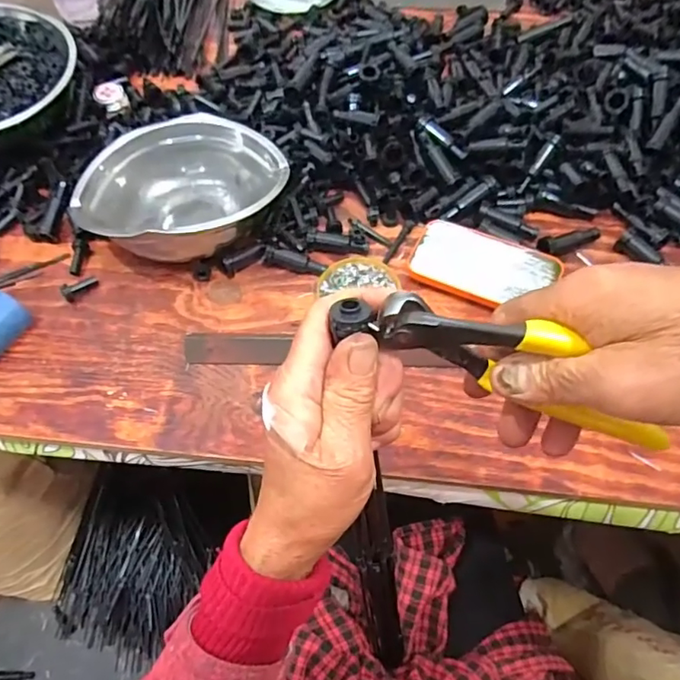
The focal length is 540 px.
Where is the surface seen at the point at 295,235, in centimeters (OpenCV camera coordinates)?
(-5.1, -11.0, 61.5)

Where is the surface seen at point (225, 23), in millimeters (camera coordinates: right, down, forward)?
(-170, -448, 841)

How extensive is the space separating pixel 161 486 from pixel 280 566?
32.75 inches

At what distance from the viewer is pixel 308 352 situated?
250 mm

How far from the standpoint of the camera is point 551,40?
2.525 ft

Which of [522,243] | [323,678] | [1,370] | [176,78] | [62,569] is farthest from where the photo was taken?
[62,569]

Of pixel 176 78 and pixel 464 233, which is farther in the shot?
pixel 176 78

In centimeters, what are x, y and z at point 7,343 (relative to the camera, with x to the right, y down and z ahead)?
(-34.2, 0.7, 53.9)

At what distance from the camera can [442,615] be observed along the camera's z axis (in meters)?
0.51

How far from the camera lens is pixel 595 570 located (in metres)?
1.07

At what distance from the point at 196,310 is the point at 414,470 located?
27.7 centimetres

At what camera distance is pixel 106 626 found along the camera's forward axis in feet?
3.11

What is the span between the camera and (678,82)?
666 mm

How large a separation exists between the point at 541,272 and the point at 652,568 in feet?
2.67

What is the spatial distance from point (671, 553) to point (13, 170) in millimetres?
1256

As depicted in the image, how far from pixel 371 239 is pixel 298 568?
0.41m

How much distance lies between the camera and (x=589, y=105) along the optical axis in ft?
2.15

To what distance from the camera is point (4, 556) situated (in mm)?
945

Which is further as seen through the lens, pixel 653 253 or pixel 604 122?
pixel 604 122

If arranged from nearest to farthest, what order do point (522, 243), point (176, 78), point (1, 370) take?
point (1, 370)
point (522, 243)
point (176, 78)

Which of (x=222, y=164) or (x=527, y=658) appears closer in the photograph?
(x=527, y=658)

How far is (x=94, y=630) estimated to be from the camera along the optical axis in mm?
954

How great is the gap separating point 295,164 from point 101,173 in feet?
0.69
